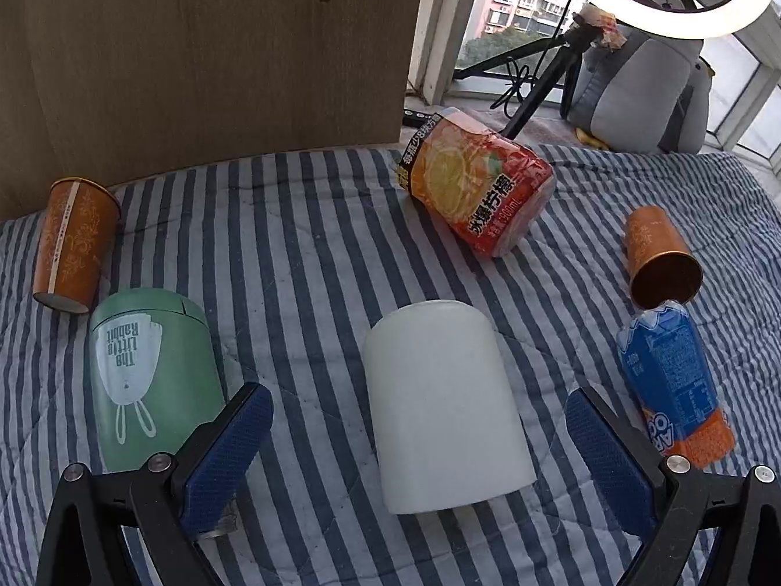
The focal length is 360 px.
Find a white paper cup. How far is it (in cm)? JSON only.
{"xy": [449, 436], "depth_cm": 13.0}
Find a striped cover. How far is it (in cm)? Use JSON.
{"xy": [294, 252], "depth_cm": 24.2}
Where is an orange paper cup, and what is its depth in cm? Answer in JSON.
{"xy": [663, 268], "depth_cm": 26.4}
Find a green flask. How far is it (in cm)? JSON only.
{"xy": [151, 360], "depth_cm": 13.3}
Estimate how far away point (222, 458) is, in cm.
7.1
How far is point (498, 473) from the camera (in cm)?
12.4
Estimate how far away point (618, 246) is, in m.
0.318
